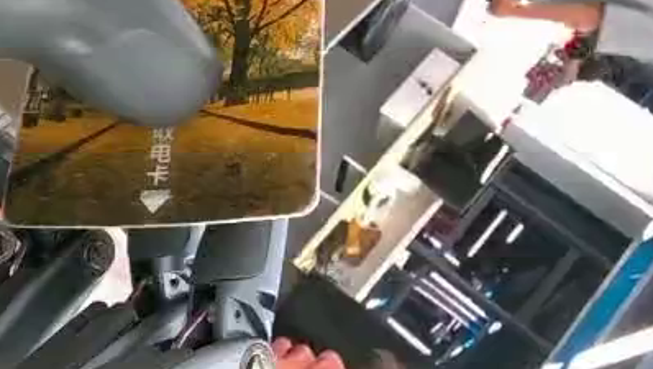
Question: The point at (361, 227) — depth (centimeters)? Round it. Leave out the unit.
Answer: 291

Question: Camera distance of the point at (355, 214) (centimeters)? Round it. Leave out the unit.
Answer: 285

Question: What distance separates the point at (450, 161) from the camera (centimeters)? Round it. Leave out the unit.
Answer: 312

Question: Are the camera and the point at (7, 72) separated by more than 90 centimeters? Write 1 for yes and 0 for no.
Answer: 0

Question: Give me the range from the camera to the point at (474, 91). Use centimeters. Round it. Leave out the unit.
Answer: 312

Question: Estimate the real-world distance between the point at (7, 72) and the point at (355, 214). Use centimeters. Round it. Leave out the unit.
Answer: 242

